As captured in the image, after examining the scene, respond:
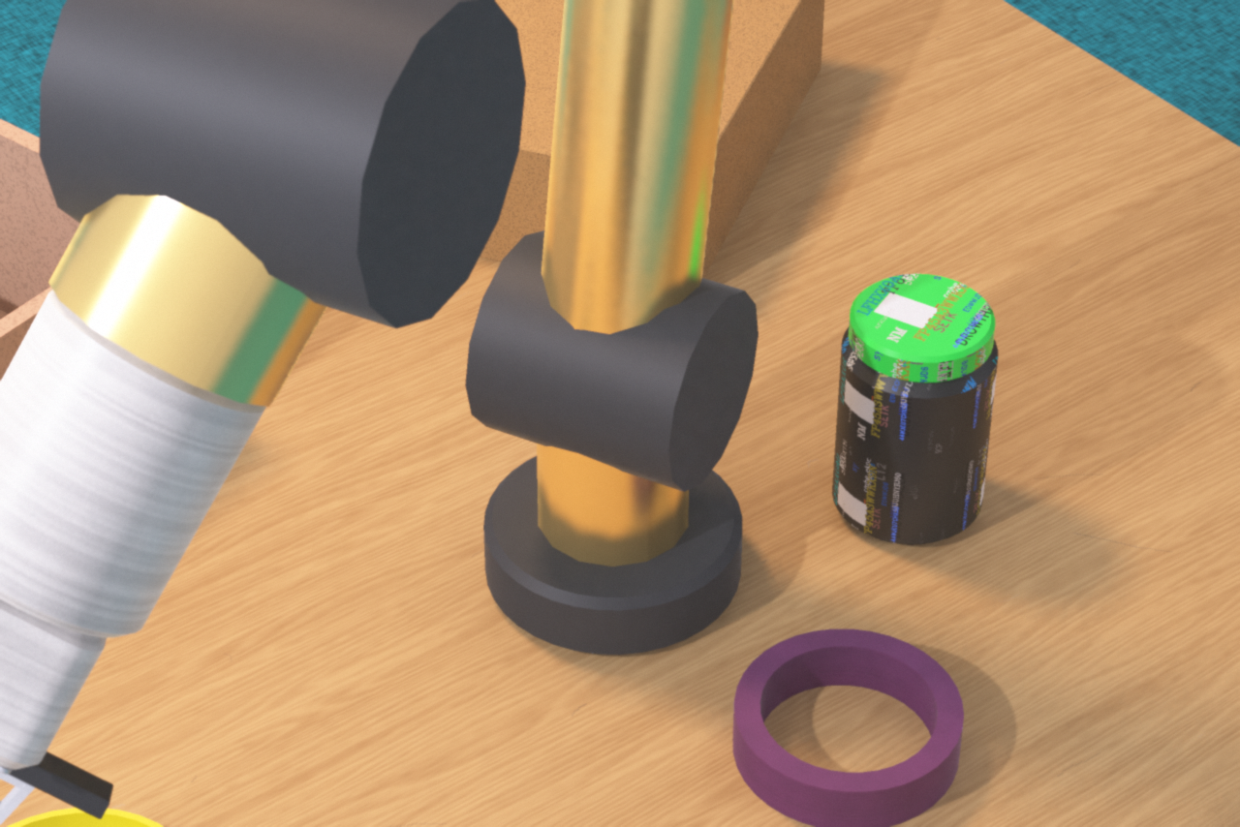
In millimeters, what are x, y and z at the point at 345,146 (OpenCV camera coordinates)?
(-69, -67, 729)

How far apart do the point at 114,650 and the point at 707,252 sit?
15.53 inches

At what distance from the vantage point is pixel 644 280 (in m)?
1.21

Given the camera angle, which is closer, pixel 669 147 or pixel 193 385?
pixel 193 385

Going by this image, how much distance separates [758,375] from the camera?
1463mm

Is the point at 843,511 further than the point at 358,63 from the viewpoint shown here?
Yes

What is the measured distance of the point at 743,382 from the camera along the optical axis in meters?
1.28

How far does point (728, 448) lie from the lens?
4.652ft

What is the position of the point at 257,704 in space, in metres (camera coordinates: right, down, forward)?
(-0.160, 0.128, 1.282)

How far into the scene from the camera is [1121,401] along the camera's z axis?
1.45 meters

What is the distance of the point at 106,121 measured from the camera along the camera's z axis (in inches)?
29.77

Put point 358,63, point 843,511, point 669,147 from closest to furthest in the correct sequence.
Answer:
point 358,63, point 669,147, point 843,511

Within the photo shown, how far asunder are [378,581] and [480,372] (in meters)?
0.14

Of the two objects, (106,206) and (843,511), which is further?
(843,511)

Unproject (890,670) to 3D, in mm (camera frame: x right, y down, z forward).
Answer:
(119, 113, 1277)

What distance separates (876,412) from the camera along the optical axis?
1314mm

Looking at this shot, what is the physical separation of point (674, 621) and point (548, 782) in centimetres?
10.0

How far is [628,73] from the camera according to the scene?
1.17 metres

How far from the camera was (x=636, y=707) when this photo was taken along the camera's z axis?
128.1cm

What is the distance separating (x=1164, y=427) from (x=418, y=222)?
743 mm

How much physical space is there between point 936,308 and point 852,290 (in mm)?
201

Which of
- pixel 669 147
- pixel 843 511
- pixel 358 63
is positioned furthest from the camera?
pixel 843 511

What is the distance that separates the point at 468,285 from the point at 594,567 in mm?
268
